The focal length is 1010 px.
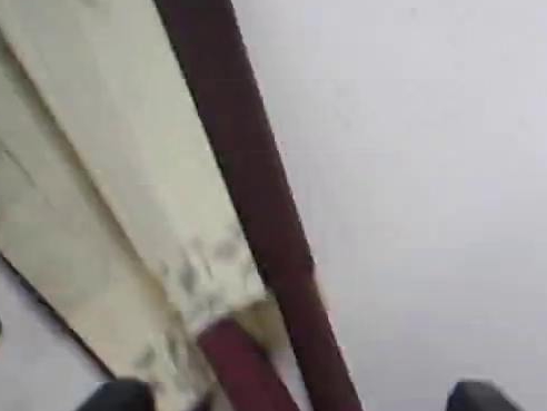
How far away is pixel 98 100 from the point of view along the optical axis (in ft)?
0.904

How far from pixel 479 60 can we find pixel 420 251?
0.165ft

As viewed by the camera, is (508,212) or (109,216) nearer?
(508,212)

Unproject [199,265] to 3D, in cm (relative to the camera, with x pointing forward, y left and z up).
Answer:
(26.1, 1.9, -1.6)

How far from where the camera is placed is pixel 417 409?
8.75 inches

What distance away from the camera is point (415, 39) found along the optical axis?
10.25 inches

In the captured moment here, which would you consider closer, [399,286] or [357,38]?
[399,286]

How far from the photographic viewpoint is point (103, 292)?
268mm

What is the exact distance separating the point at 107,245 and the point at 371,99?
80 millimetres

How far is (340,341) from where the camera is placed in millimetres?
238

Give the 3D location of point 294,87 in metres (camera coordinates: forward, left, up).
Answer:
(0.275, -0.006, 0.032)

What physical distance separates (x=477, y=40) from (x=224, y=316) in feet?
0.307

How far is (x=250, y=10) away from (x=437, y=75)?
0.222 feet

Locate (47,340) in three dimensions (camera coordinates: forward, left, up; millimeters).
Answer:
(287, 64, -38)

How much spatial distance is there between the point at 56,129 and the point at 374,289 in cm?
10.1

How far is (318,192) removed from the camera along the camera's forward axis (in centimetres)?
25.7

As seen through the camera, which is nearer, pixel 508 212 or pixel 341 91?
pixel 508 212

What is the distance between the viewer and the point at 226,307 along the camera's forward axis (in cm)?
25.5

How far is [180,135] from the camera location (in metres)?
0.275

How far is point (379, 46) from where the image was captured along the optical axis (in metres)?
0.265

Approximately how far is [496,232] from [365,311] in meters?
0.036
